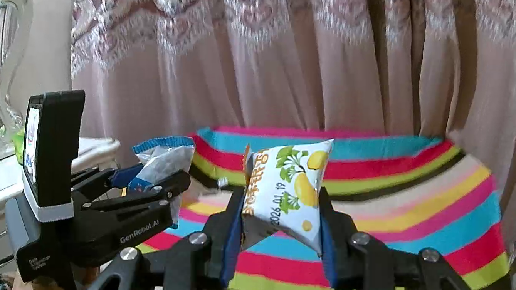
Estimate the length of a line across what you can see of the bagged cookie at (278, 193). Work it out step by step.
Actual size ≈ 3.4 cm
Opposite edges: (245, 191), (318, 196)
Size in pixels = √((318 − 245)² + (196 − 191)²) = 73 px
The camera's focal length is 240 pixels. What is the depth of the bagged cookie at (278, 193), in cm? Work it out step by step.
Depth = focal length × actual size / size in pixels = 240 × 3.4 / 73 = 11.2 cm
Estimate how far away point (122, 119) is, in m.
0.696
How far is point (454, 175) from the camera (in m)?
0.456
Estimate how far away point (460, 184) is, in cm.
41.5
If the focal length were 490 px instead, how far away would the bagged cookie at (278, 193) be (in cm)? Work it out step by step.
Depth = focal length × actual size / size in pixels = 490 × 3.4 / 73 = 22.8 cm
